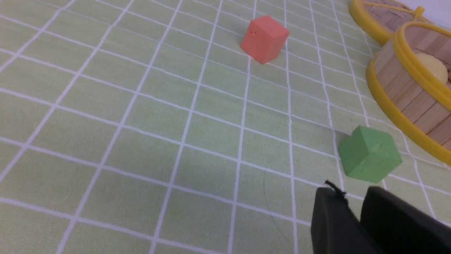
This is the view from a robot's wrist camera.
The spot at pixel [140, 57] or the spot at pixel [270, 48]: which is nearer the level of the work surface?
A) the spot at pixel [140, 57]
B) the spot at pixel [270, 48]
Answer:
A
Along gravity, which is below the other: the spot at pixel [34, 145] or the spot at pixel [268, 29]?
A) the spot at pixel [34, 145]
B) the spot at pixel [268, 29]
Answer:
A
